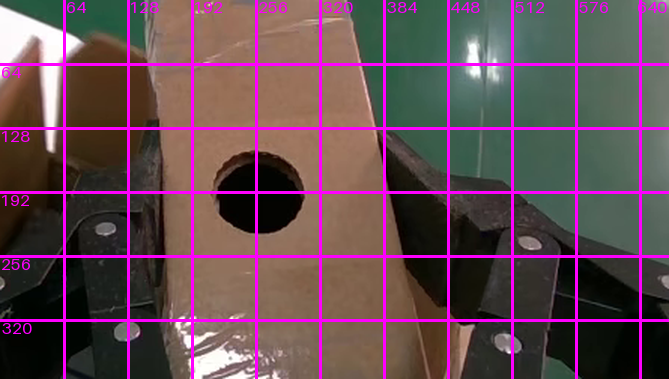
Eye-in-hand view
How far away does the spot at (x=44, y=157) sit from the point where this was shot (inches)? around 19.2 inches
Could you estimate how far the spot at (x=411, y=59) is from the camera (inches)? around 28.1 inches
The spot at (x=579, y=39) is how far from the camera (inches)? around 32.2 inches
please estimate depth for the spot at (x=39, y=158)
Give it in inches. around 19.0 inches
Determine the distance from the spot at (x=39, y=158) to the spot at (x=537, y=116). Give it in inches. around 20.3 inches
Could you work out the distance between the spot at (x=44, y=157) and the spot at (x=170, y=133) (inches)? around 15.5 inches
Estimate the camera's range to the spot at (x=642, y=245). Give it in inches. around 28.3 inches
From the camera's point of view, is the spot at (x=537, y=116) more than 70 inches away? nope
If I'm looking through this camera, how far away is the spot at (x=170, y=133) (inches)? around 5.7 inches
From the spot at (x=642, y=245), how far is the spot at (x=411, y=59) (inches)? around 11.7 inches
